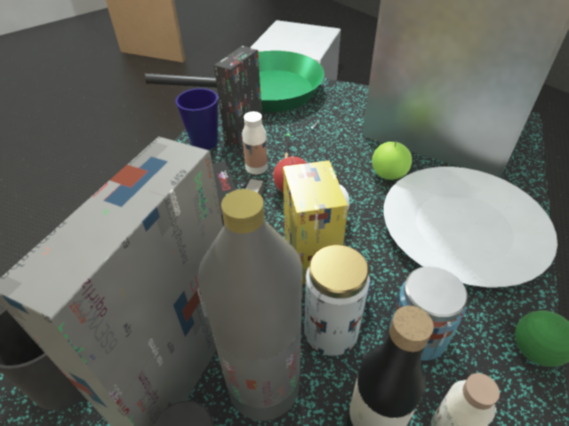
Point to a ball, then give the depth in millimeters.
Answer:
(543, 338), 499 millimeters

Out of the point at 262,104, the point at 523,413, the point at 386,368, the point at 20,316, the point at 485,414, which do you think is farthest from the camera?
the point at 262,104

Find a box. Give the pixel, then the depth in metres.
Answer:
[313, 209], 0.520 metres

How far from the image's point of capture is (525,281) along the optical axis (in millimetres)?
600

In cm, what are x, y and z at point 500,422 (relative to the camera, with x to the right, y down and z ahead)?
(24.9, 24.1, 49.0)

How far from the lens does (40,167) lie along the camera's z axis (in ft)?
6.583

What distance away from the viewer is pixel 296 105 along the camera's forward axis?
95.4 cm

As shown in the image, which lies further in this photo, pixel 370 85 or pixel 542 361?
pixel 370 85

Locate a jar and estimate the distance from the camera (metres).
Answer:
[437,302], 0.479 metres

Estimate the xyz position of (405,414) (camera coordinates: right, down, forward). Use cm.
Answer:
(10.9, 18.1, 38.3)

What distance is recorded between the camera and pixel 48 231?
1.718 m

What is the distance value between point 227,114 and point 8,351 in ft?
1.717

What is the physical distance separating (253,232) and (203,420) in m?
0.214

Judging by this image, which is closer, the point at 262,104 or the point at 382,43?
the point at 382,43

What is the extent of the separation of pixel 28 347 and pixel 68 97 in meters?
2.307

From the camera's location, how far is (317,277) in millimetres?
459

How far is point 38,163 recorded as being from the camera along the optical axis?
2026mm

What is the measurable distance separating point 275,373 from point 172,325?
0.112 m

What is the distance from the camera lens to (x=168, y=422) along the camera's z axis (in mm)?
402

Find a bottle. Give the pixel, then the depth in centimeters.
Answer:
(468, 403), 40.9 centimeters

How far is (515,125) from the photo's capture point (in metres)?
0.708
